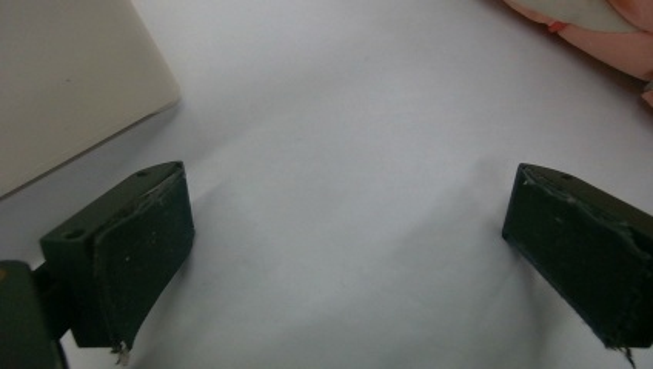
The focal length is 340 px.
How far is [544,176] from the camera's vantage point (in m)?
0.08

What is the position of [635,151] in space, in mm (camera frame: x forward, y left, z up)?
(112, -104, 11)

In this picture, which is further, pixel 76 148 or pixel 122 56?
pixel 122 56

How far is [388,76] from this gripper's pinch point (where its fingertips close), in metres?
0.04

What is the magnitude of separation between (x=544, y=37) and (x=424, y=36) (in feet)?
0.16

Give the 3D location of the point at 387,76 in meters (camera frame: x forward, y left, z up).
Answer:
(0.122, -0.022, 0.040)

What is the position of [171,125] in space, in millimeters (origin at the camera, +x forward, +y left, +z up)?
(101, 47, 18)

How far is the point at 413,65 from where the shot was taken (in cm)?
12.4

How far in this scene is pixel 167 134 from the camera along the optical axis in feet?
0.33

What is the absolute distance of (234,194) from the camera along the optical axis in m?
0.10

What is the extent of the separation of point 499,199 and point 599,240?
4.1 centimetres

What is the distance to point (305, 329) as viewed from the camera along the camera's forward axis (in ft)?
0.29

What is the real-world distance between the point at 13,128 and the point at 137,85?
0.04 metres

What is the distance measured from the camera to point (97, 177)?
3.70 inches

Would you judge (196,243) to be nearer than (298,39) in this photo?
Yes

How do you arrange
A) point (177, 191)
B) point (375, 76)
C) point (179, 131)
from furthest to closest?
1. point (375, 76)
2. point (179, 131)
3. point (177, 191)

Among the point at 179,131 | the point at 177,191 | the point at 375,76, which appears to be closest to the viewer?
the point at 177,191

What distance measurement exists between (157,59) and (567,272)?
0.14 metres

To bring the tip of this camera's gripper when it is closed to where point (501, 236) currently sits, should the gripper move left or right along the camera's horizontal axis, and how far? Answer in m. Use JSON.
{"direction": "right", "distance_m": 0.042}

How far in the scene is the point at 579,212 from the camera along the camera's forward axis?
0.219 feet

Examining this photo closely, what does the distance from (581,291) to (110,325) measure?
0.296 ft

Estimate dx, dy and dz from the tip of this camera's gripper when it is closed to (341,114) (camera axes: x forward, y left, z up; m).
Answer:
(0.003, 0.005, 0.026)

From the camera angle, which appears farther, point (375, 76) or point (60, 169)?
point (375, 76)

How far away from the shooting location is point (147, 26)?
5.05 inches

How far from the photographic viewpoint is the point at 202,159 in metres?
0.10

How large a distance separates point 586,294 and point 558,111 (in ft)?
0.25

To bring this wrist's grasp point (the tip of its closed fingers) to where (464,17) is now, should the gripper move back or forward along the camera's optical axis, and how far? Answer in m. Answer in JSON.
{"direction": "forward", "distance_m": 0.024}
